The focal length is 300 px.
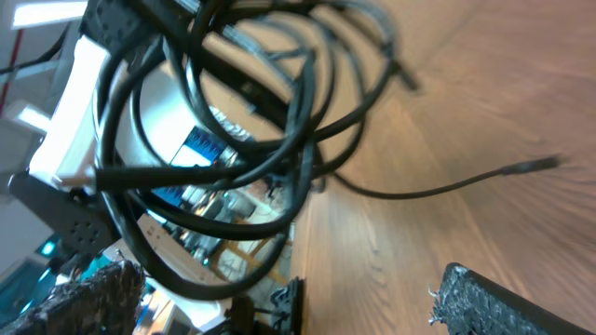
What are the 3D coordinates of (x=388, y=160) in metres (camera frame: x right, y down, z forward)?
(0.203, -0.012, 0.662)

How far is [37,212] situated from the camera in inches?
13.83

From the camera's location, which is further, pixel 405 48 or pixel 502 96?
pixel 405 48

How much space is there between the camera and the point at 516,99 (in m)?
0.465

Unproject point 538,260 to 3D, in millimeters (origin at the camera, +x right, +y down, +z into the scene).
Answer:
(250, 97, 309)

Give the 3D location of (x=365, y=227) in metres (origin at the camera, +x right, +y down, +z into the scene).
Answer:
(0.135, 0.119, 0.586)

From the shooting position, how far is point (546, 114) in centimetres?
40.4

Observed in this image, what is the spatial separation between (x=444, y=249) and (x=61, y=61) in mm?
4059

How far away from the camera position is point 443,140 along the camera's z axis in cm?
54.7

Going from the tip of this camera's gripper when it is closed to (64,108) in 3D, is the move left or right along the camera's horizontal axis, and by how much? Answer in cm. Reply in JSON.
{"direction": "left", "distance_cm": 24.8}

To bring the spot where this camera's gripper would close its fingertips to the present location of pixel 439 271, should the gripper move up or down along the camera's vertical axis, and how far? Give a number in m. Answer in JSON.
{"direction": "down", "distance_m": 0.104}

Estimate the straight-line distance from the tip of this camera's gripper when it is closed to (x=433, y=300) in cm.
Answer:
35.7

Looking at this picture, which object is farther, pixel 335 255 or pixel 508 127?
pixel 335 255

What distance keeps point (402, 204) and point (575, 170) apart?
0.246m

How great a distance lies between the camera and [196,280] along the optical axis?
43.3 centimetres

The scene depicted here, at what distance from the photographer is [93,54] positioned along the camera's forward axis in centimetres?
29.3

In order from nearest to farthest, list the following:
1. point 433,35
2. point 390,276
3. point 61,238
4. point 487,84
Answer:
point 61,238
point 390,276
point 487,84
point 433,35

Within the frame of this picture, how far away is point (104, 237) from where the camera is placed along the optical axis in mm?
367

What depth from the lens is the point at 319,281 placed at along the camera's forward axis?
601 millimetres

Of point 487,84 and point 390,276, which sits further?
point 487,84

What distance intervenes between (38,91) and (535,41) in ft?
14.002

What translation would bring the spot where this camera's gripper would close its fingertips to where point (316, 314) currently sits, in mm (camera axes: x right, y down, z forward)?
(37, 236, 455)

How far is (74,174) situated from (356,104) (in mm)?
705

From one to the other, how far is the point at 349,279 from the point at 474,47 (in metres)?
0.553

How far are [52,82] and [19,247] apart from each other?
6.397ft

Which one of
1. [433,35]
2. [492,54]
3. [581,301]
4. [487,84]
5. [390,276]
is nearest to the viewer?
[581,301]

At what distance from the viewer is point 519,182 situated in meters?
0.377
